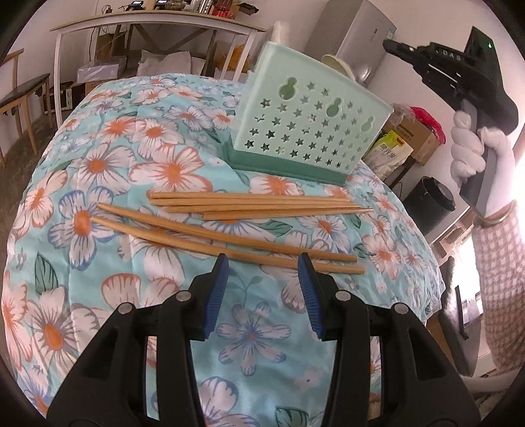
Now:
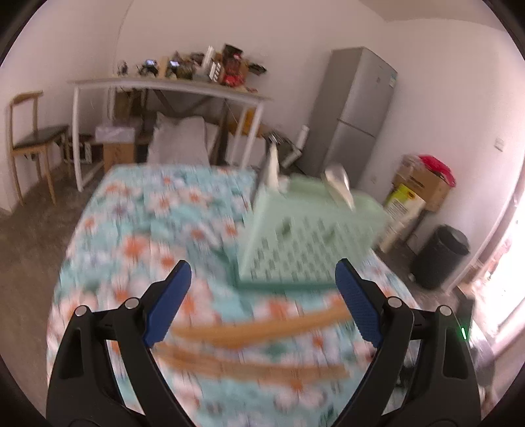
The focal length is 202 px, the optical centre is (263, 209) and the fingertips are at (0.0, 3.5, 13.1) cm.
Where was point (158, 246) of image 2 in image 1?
[145, 123]
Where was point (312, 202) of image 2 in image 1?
[318, 65]
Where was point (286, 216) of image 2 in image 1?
[291, 76]
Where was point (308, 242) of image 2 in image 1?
[311, 116]
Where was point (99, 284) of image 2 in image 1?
[72, 161]
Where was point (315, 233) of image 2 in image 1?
[319, 105]
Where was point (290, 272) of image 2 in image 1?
[290, 151]
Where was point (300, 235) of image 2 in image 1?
[304, 104]
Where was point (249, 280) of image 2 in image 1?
[244, 153]
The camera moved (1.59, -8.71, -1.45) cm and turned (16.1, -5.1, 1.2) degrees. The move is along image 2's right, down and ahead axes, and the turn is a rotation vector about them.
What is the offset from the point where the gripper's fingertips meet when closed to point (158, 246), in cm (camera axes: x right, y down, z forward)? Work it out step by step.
In image 1: (145, 123)
Lens distortion: too large to triangulate
Estimated depth ≈ 23.1 cm
Right of the camera ≈ -13.5 cm
Down from the camera ≈ 4.8 cm
Offset = (right, down, depth) - fingertips = (-13.5, 4.8, 23.1) - (0.0, 3.5, 13.1) = (-13.5, 1.3, 10.0) cm
Would closing now pinch that exact spot? no
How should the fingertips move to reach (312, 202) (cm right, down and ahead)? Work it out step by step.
In image 1: (318, 65)
Lens distortion: too large to triangulate
Estimated depth ≈ 19.1 cm
Right of the camera = (x - centre x) × depth / focal length = (312 - 263) × 19.1 / 202 = 4.6 cm
Down from the camera = (y - centre y) × depth / focal length = (202 - 209) × 19.1 / 202 = -0.7 cm
Offset = (right, down, depth) - fingertips = (4.6, -0.7, 19.1) - (0.0, 3.5, 13.1) = (4.6, -4.2, 6.0) cm
Would closing now pinch that exact spot? no
